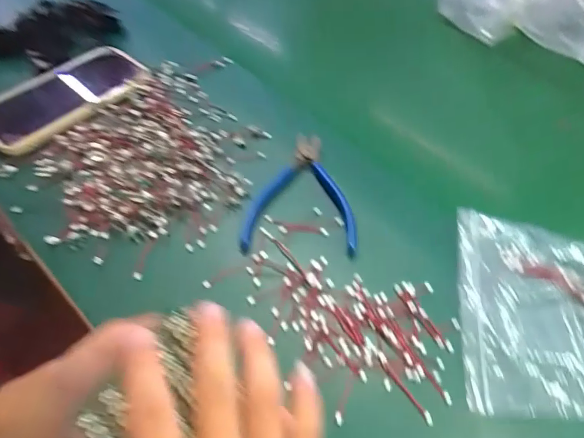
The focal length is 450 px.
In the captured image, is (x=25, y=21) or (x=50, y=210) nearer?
(x=50, y=210)

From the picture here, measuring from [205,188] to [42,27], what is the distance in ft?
1.107

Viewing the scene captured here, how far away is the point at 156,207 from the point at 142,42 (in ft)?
1.502

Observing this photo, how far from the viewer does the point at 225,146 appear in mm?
483

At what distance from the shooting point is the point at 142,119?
0.496m

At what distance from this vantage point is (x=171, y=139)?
0.480m

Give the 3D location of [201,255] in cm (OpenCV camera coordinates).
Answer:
(-7.8, 3.2, 40.7)

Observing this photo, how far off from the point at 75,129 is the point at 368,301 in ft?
1.142

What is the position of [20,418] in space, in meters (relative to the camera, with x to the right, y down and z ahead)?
(-0.176, 0.131, 0.313)

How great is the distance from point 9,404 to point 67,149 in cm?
24.9

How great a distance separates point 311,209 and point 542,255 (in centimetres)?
21.1

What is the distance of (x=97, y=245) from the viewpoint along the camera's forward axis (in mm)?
414

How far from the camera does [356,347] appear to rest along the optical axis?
1.131 ft

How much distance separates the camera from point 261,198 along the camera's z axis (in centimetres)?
44.0

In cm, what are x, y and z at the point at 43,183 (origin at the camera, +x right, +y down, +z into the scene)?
(-23.5, -3.3, 45.9)

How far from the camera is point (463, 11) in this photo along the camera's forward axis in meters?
0.639

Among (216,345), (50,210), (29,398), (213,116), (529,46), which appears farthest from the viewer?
(529,46)

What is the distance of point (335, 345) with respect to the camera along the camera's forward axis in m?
0.348

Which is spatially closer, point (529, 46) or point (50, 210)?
point (50, 210)

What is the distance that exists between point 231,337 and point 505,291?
0.249m

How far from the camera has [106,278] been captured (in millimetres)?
402

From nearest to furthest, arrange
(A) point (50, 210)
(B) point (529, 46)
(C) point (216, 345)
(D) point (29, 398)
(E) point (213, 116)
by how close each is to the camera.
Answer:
(C) point (216, 345)
(D) point (29, 398)
(A) point (50, 210)
(E) point (213, 116)
(B) point (529, 46)
